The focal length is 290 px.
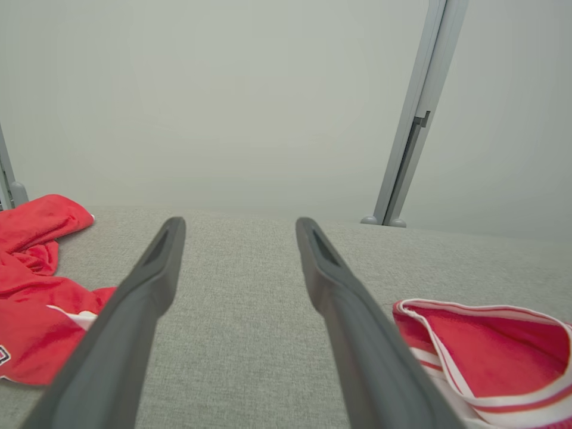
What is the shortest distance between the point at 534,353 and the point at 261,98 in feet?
1.914

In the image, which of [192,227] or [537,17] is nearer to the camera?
[192,227]

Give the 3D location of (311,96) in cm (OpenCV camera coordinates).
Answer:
(5.5, -25.3, 62.8)

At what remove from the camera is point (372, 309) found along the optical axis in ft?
0.237

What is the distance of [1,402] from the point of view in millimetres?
165

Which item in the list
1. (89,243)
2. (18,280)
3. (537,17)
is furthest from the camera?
(537,17)

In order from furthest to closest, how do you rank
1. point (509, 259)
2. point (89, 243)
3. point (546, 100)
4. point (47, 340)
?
point (546, 100) > point (509, 259) > point (89, 243) > point (47, 340)

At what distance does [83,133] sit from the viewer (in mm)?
656

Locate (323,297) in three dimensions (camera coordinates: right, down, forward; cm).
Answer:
(1.0, 2.2, 8.1)

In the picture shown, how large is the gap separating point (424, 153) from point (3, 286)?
755mm

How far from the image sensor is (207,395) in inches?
7.55

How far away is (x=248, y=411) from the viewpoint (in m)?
0.188

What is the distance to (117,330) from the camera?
0.062m

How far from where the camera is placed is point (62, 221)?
32.7cm

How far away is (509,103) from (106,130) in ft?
2.941

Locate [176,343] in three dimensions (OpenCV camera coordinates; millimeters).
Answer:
(-86, 102, 222)

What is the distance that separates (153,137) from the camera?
664 millimetres

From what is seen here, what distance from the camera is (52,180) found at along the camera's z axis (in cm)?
71.3

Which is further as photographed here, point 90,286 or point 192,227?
point 192,227

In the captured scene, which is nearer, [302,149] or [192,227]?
[192,227]

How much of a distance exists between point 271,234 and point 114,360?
1.091 ft

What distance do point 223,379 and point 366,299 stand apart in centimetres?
17.2

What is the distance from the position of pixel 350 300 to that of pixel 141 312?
0.167 ft
